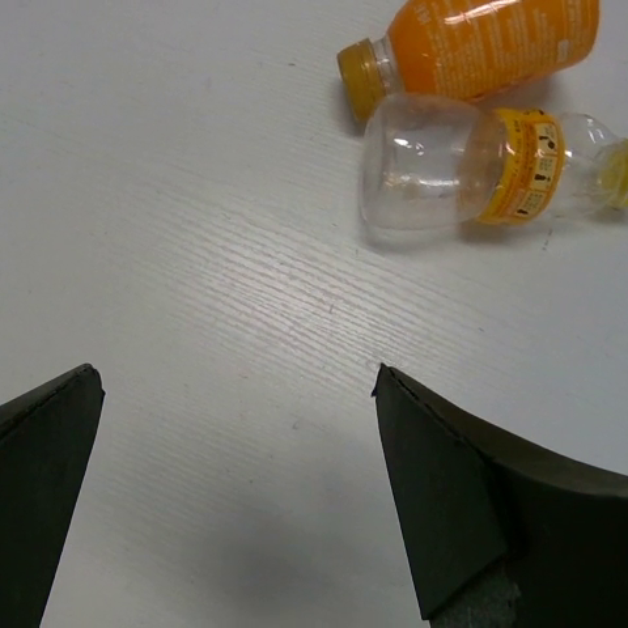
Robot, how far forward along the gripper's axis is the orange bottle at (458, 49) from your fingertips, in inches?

about 6.7 inches

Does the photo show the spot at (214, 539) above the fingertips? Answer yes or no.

no

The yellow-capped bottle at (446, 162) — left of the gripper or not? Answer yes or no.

no

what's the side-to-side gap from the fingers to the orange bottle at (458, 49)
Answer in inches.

right by 3.9 inches

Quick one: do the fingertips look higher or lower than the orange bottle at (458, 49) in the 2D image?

lower

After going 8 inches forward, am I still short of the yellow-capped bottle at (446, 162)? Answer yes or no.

no

